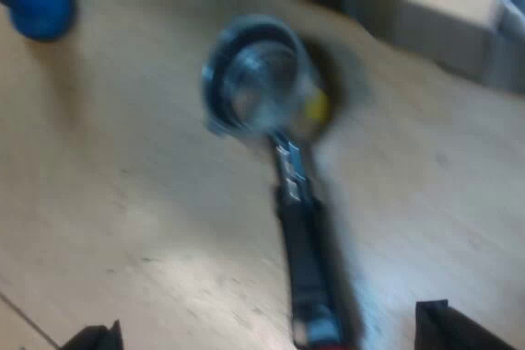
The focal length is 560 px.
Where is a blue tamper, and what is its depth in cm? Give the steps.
Location: (41, 16)
Edges: (11, 21), (74, 21)
Apparent size = 74 − 11 = 63 px
True size ≈ 4.0 cm
Depth = focal length × true size ÷ apparent size = 560 × 4.0 ÷ 63 = 35.6 cm
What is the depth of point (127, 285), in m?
0.344
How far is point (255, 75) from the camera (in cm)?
30.3
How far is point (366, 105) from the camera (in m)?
0.296
